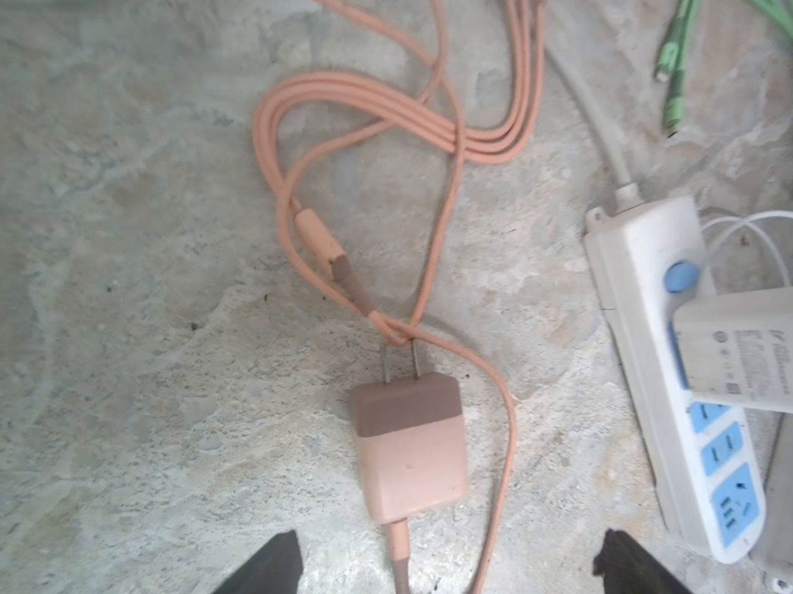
> How far is the white power strip at [687, 444] beyond where the jaws currently end, along the gripper axis? Roughly is fine.
around 86 millimetres
> how much do i slide the jaws over and up or down so they're lined up on the white charger at [773, 352]
Roughly is fine.
127 millimetres right / 17 millimetres up
> The white power strip at [687, 444], left of the hand or right of it?
right
> How far does the TCP still need to travel forward to reach the level of the white charger at [773, 352]? Roughly is fine.
around 64 millimetres
> If the hand keeps moving straight where it points, how far until the fingertips are level with the pink plug at [409, 444]? Roughly is fine.
around 46 millimetres
> hmm, the pink plug at [409, 444]... left of my hand or right?
left
